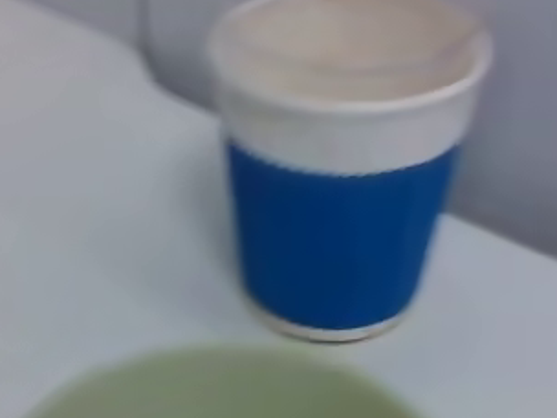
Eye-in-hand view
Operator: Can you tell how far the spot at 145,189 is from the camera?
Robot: 0.505 m
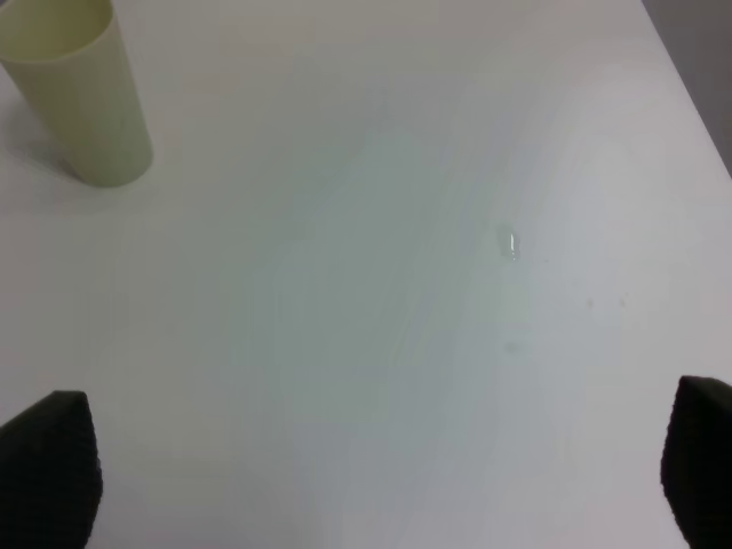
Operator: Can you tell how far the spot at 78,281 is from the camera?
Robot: 0.470 m
